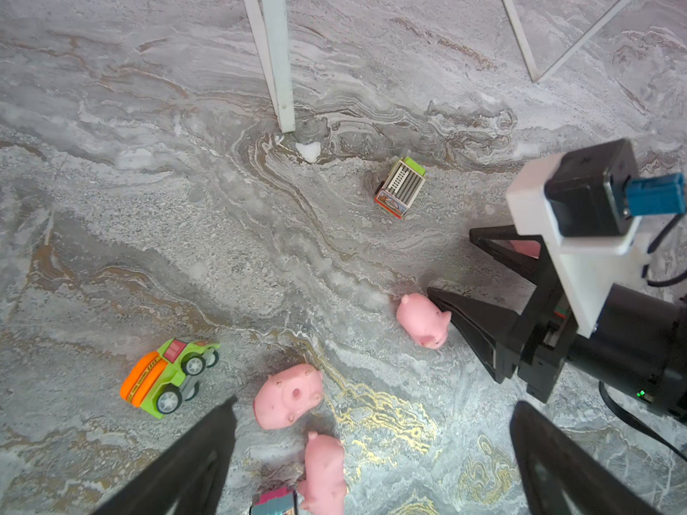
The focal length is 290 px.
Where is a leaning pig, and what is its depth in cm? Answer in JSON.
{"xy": [424, 319], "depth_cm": 22.2}
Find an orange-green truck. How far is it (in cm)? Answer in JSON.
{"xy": [169, 379], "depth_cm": 17.7}
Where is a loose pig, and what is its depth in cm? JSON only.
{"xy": [287, 396], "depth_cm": 19.0}
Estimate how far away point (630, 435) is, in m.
0.28
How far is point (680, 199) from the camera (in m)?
0.11
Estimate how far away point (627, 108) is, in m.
0.36
